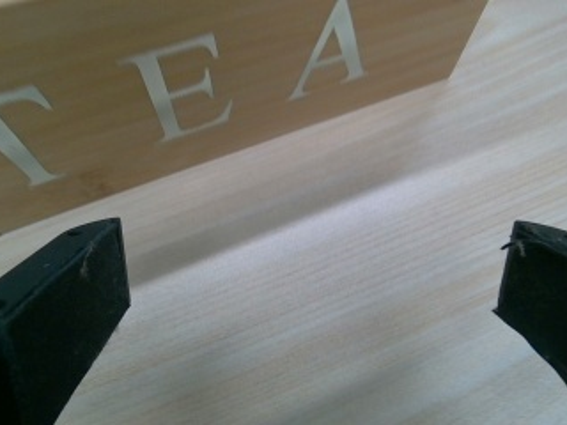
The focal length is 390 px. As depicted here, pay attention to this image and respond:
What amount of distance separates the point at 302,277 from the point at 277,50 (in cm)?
7.2

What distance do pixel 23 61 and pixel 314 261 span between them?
0.098 meters

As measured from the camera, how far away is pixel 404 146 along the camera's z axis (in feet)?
0.503

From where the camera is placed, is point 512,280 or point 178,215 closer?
point 512,280

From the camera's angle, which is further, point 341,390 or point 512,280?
point 341,390

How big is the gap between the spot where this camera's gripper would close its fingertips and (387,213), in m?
0.039

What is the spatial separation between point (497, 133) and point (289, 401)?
13.0 centimetres

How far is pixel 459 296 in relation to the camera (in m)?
0.125

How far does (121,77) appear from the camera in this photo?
4.05 inches

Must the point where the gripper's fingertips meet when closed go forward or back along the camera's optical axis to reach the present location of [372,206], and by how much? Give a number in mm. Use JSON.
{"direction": "forward", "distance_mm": 27}

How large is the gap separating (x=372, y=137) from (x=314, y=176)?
0.101ft

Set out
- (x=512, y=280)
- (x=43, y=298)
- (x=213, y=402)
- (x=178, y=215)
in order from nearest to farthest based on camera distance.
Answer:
(x=43, y=298) → (x=512, y=280) → (x=213, y=402) → (x=178, y=215)

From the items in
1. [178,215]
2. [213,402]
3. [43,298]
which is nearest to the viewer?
[43,298]

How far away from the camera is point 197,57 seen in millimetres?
108

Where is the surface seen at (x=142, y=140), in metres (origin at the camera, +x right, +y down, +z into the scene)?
(-0.046, -0.024, 0.125)

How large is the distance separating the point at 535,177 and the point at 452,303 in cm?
6.4

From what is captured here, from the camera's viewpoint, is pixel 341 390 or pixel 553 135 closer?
pixel 341 390

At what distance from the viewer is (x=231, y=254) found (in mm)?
131

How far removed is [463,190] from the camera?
5.67 inches

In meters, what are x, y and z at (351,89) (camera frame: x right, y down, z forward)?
(0.026, -0.048, 0.149)

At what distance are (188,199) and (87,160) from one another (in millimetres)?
36

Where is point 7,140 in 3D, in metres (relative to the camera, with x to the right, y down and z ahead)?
(-0.076, -0.020, 0.104)

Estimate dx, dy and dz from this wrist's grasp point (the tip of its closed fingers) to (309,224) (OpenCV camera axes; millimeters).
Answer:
(1, -3, 23)

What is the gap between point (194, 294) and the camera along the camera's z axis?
125 mm

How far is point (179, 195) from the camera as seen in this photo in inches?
5.58

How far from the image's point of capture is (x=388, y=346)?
0.386ft

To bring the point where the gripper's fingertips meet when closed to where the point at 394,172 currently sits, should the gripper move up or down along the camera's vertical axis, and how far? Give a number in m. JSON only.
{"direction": "up", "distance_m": 0.023}
